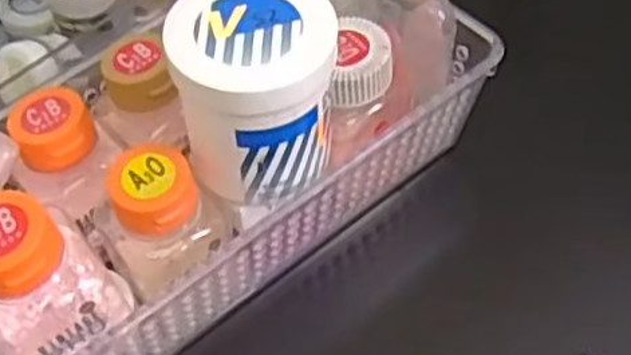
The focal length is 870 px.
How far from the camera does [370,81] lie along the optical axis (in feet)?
1.072

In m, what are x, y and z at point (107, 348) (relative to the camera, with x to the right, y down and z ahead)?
(-0.070, 0.058, 0.291)

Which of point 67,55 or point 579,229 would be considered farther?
point 579,229

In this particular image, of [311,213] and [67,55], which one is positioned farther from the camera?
[67,55]

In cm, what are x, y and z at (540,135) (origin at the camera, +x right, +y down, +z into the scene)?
(13.7, -2.5, 53.7)

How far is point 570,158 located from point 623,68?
6.1 centimetres

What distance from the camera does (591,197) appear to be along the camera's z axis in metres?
0.528

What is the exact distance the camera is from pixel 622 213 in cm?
52.2

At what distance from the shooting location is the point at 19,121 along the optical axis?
314mm

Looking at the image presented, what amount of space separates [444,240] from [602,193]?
0.319ft

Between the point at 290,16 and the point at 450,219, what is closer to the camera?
the point at 290,16

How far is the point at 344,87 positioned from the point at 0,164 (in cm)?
12.7

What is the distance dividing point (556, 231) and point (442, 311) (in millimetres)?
84

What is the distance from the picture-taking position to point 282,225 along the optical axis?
319 millimetres

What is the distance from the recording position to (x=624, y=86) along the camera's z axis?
52.6 cm

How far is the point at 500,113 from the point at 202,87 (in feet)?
1.021

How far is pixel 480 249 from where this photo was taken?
21.22 inches

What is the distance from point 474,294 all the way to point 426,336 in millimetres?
41

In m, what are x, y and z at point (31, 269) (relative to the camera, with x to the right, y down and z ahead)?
(-0.085, 0.028, 0.255)

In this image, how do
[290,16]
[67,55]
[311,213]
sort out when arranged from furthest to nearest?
1. [67,55]
2. [311,213]
3. [290,16]

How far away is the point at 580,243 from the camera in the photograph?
0.527 m

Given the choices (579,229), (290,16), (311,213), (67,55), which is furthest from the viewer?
(579,229)

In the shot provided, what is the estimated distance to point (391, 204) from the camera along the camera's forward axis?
0.376 m
